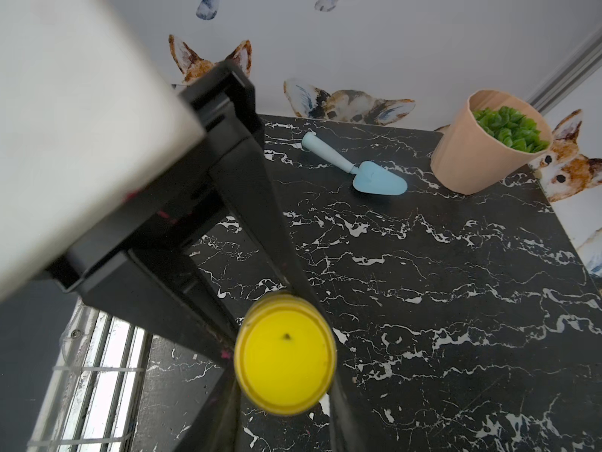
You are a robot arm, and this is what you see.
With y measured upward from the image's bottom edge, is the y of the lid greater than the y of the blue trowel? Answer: no
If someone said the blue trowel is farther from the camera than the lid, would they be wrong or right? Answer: right
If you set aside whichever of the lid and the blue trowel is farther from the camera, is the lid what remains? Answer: yes
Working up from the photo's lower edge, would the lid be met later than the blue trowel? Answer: no
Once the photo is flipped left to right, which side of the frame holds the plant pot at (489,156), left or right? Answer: left
